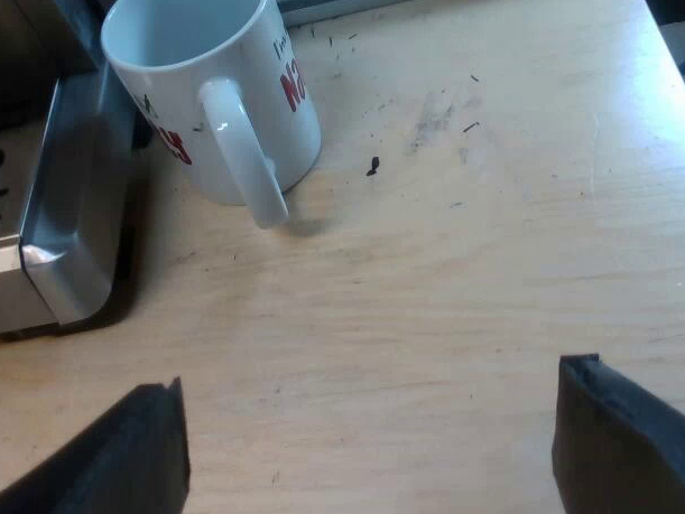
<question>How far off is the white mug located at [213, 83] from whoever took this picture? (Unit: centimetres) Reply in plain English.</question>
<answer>Maybe 29.9 cm.</answer>
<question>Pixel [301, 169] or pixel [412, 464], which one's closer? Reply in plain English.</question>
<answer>I'd say pixel [412, 464].</answer>
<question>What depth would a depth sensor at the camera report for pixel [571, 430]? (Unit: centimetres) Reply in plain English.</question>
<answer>Roughly 10.3 cm from the viewpoint.</answer>
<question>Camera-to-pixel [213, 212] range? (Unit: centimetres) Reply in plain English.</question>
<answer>The camera is 37.0 cm from pixel [213, 212].</answer>
